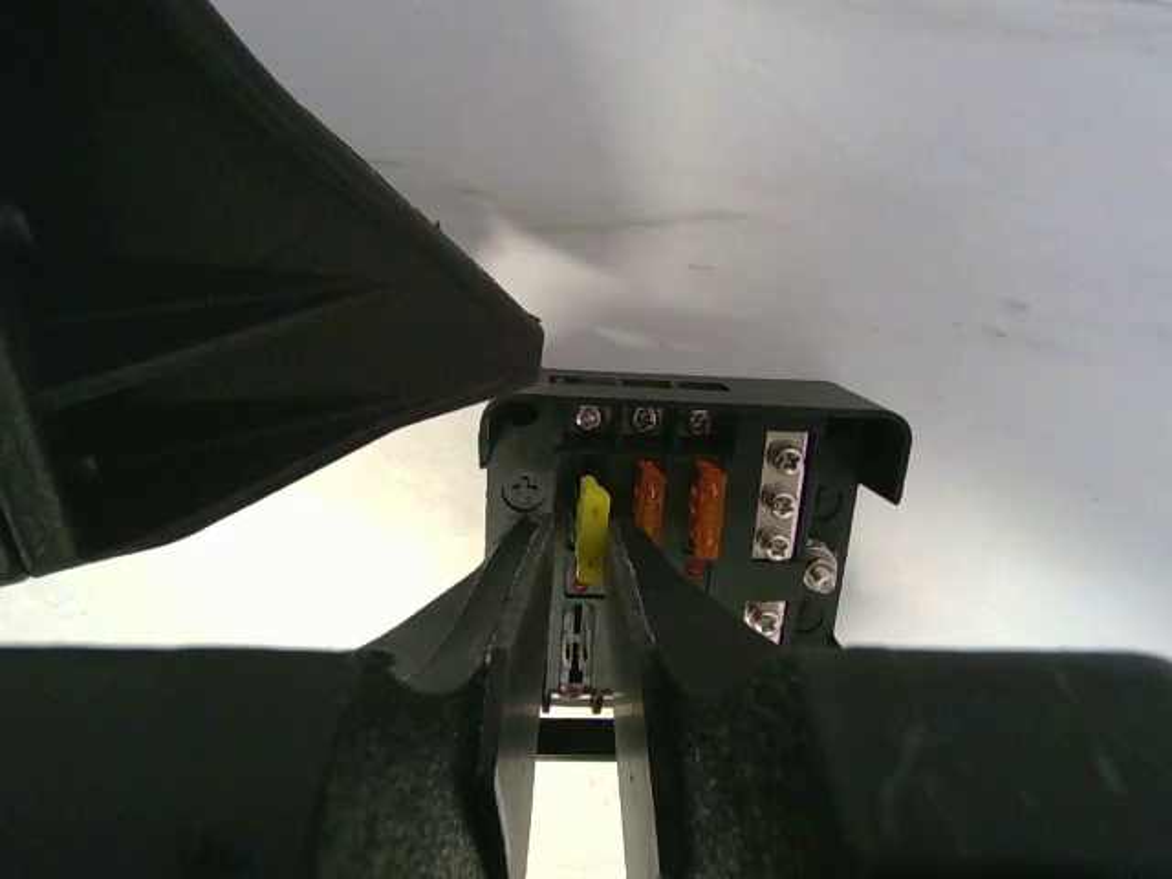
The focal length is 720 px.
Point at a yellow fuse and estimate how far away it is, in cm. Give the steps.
Position in the image: (594, 510)
Edges: (587, 585), (595, 480)
Size in pixels = sqrt((595 - 587)**2 + (585 - 480)**2) = 105 px
True size ~ 2.2 cm
Depth = focal length * true size / size in pixels = 720 * 2.2 / 105 = 15.1 cm
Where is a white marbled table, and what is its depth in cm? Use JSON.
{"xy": [916, 184], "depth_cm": 16.4}
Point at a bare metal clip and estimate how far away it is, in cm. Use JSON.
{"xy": [577, 651], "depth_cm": 16.3}
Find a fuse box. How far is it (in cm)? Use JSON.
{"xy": [815, 412], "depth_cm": 14.5}
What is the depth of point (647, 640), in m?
0.08
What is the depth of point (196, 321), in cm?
8.7
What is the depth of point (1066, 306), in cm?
17.3
